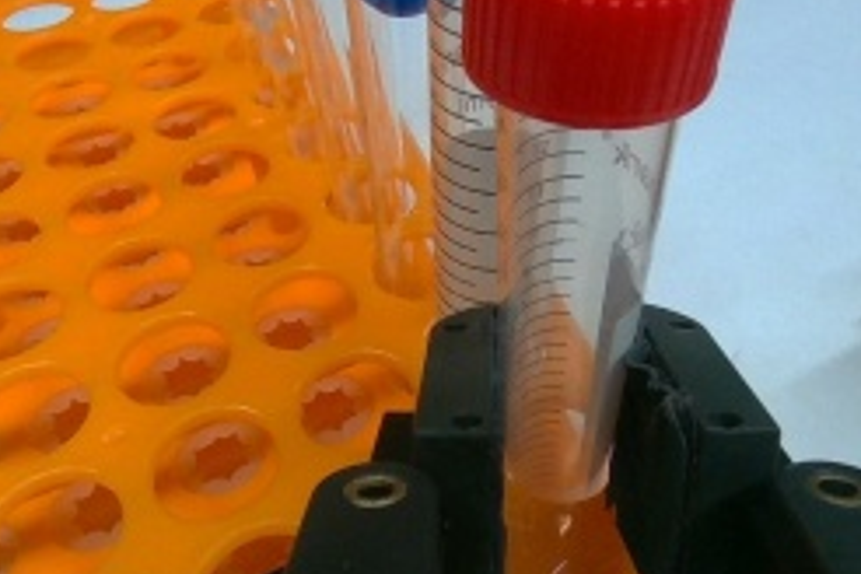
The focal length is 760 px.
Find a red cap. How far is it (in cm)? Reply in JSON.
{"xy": [596, 1], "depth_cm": 5.0}
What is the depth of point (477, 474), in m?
0.073
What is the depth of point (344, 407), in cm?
12.4
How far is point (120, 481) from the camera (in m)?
0.111
